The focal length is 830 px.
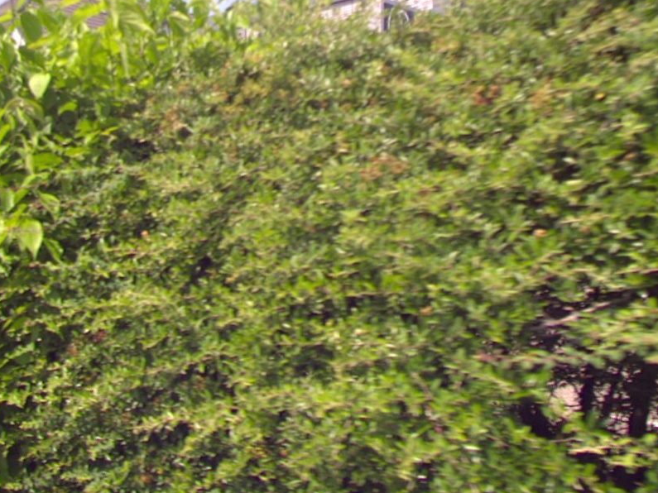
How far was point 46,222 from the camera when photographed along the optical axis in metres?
2.41

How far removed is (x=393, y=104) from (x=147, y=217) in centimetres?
75

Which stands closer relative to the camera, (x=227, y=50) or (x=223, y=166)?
(x=223, y=166)

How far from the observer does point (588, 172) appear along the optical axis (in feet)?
6.12

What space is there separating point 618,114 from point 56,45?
3672cm

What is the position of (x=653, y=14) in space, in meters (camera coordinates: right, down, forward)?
(0.63, -0.45, 1.67)

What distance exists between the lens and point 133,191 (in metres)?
2.37

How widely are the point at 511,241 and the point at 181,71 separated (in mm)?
26199

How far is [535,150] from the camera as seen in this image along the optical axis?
61.4 inches

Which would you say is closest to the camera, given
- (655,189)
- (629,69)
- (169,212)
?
(655,189)

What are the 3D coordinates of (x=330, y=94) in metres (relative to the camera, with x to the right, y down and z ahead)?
(0.00, -0.43, 2.37)

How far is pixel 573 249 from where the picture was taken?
1.49 metres

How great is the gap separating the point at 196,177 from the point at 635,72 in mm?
1208

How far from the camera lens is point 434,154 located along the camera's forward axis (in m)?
1.73

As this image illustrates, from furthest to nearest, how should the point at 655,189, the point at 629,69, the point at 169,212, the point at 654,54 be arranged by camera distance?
the point at 169,212
the point at 629,69
the point at 654,54
the point at 655,189

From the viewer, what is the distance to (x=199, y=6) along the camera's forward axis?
116 inches

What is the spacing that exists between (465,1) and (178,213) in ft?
3.30

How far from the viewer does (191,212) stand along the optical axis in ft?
7.30

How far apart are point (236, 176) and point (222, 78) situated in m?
23.8

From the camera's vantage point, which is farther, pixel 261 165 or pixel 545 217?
pixel 261 165

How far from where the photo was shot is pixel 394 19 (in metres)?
2.59

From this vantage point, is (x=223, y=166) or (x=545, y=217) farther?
(x=223, y=166)

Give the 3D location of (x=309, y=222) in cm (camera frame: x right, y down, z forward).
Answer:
(-5, -6, 196)
